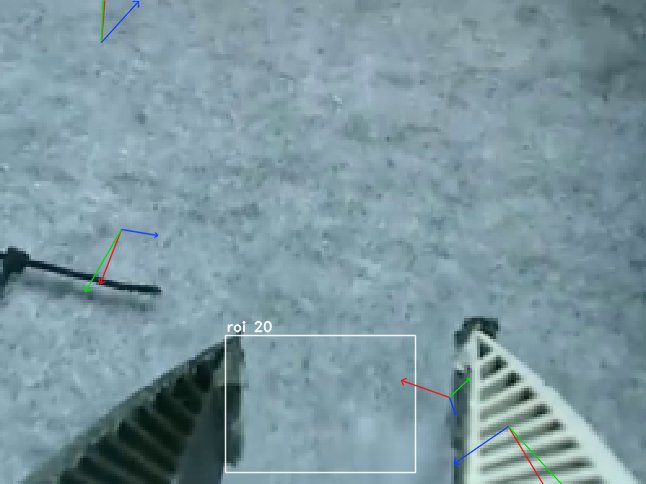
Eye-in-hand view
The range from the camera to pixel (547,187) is 0.19 m.
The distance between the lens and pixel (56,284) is 0.17 m.
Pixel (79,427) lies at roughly 0.16 m from the camera.
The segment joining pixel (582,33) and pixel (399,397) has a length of 0.12 m.
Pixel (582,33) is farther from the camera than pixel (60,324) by 0.05 m.
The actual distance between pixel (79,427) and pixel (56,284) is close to 0.03 m.
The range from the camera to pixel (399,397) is 0.17 m.
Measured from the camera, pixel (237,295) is 0.18 m away.
